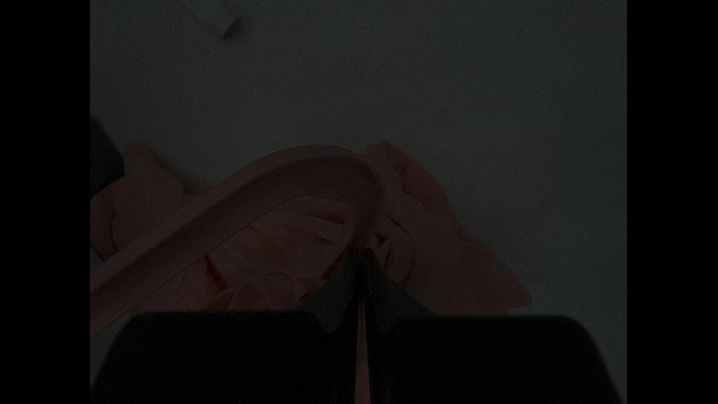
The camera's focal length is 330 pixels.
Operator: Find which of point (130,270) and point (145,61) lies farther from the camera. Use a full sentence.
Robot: Comparing how far point (130,270) and point (145,61) are from the camera, the farther is point (145,61).
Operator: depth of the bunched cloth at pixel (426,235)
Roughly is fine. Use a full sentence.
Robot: The distance between the lens and the bunched cloth at pixel (426,235) is 276 millimeters.
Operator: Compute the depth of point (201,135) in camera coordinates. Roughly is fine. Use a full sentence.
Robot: The z-distance from the camera to point (201,135) is 357 millimeters.
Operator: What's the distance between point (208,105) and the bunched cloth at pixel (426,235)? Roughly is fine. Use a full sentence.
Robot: The straight-line distance between point (208,105) and the bunched cloth at pixel (426,235) is 269 millimeters.
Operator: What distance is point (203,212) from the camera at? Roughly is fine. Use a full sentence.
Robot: From where the picture was taken, point (203,212) is about 100 millimeters away.
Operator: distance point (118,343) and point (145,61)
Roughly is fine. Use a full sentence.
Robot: The actual distance between point (118,343) and point (145,61) is close to 444 millimeters.
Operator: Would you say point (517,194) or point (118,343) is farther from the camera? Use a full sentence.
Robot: Comparing point (118,343) and point (517,194), the more distant object is point (517,194).
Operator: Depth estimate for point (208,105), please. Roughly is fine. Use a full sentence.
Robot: The camera sees point (208,105) at a depth of 355 millimeters.
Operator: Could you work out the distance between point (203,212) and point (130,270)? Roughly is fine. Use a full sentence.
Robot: A straight line from point (203,212) to point (130,270) would be 32 millimeters long.
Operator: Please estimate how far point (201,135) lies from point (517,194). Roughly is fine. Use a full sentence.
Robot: Measured point to point, point (201,135) and point (517,194) are 328 millimeters apart.
